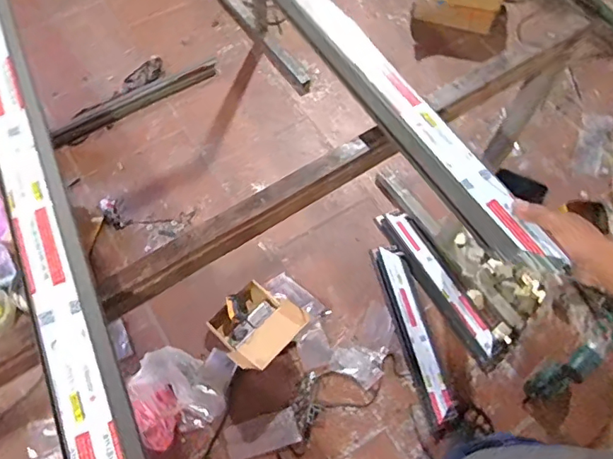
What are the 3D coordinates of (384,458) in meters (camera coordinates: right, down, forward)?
(0.203, 0.599, 1.346)

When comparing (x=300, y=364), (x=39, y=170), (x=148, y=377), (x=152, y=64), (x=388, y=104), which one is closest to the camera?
(x=39, y=170)

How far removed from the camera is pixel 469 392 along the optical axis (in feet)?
4.663

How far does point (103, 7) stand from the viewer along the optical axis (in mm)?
2153

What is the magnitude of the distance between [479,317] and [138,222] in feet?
3.577

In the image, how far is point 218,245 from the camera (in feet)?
2.359

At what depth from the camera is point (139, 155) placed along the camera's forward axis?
176.1cm

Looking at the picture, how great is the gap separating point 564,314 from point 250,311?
0.922 meters

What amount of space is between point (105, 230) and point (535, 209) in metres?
1.347

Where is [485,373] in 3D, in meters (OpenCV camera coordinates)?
(0.502, 0.406, 1.469)

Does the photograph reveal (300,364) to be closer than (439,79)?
Yes

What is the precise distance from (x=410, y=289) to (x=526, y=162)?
67.8 cm

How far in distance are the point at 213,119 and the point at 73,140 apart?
19.87 inches

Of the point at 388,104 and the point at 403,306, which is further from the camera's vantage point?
the point at 403,306

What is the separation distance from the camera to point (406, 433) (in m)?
1.372

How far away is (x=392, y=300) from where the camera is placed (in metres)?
1.530

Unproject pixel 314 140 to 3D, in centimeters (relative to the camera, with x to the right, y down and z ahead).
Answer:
(2.6, -32.0, 185.3)

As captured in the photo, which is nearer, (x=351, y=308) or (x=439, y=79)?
(x=351, y=308)

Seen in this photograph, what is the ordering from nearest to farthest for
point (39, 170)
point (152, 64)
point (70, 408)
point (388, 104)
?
point (70, 408) < point (39, 170) < point (388, 104) < point (152, 64)

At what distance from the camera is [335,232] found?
1671 mm

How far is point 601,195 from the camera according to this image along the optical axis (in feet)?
5.748

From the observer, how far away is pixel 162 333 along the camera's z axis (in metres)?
1.502

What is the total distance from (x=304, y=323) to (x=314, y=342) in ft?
0.283
